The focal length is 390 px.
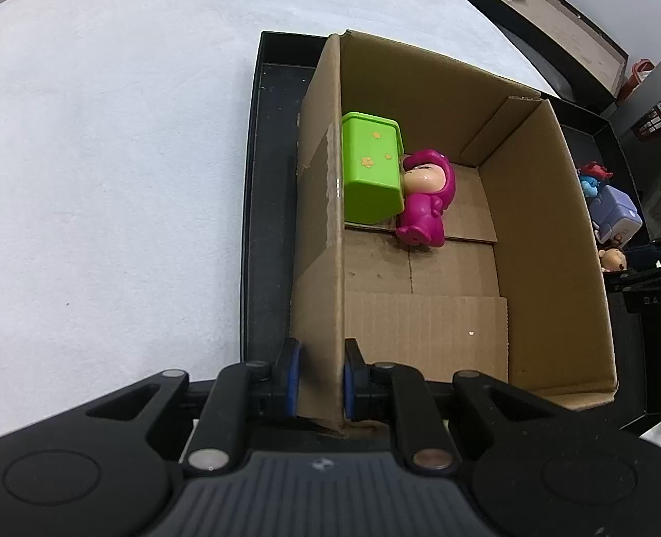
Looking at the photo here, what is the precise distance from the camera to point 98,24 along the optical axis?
27.4 centimetres

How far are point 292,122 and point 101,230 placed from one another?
16.0cm

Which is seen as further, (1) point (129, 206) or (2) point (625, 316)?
(2) point (625, 316)

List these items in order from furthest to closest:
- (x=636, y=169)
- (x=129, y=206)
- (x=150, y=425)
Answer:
(x=636, y=169), (x=129, y=206), (x=150, y=425)

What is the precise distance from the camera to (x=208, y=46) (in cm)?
29.1

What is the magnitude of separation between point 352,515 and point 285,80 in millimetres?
315

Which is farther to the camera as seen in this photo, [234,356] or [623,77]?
[623,77]

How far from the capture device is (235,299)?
0.224 meters

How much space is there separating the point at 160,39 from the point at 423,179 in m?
0.269

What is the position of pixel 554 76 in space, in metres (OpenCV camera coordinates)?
(0.342, -0.287, 0.456)

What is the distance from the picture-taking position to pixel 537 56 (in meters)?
0.462

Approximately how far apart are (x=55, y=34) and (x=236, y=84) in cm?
22.0

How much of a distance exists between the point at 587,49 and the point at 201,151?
0.783 m

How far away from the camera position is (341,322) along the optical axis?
13.1cm

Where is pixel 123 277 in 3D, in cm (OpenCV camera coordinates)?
(-12.6, 0.6, 21.1)

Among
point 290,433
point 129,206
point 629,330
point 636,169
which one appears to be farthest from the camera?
point 636,169

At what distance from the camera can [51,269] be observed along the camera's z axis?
0.199m

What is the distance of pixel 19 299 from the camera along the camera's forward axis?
0.186 metres

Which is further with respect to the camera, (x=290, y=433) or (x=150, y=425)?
(x=290, y=433)

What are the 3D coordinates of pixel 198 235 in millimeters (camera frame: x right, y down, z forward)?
(-83, -21, 232)

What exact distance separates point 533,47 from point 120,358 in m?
0.649

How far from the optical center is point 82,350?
18.9cm

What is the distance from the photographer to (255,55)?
298 mm
